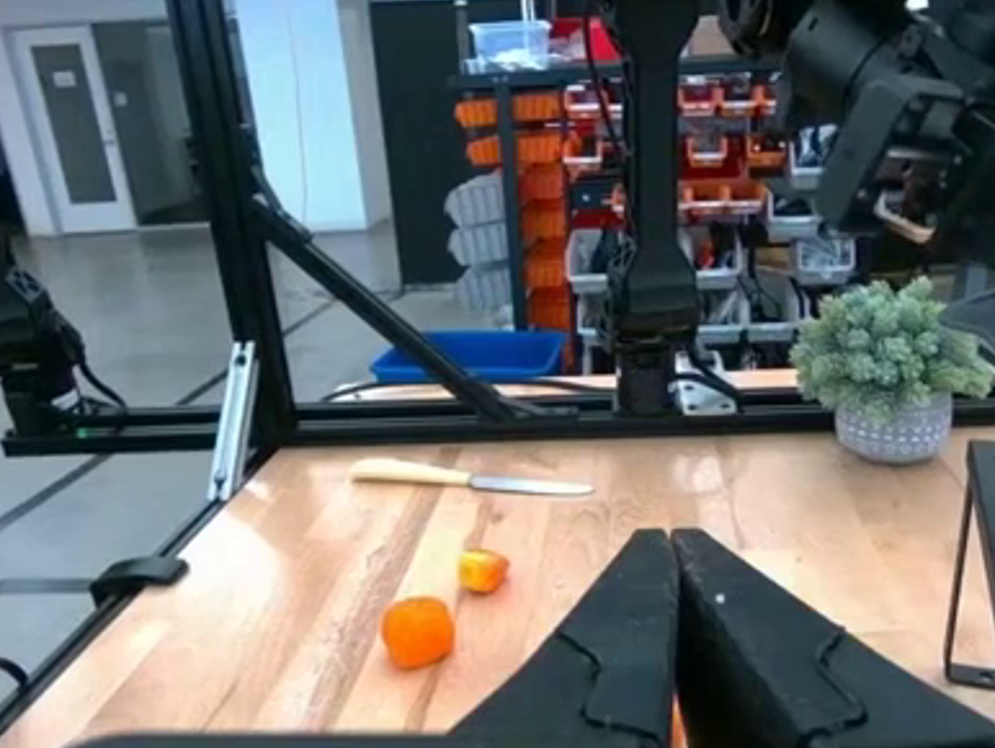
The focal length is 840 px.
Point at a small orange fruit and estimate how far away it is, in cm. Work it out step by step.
Position in the image: (416, 625)
Edges: (384, 643), (452, 620)
Apparent size = √((452 − 384)² + (643 − 620)²) = 72 px
True size ≈ 4.1 cm
Depth = focal length × true size ÷ apparent size = 840 × 4.1 ÷ 72 = 47.8 cm
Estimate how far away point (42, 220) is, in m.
5.074
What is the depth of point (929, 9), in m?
0.347
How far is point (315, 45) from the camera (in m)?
4.834
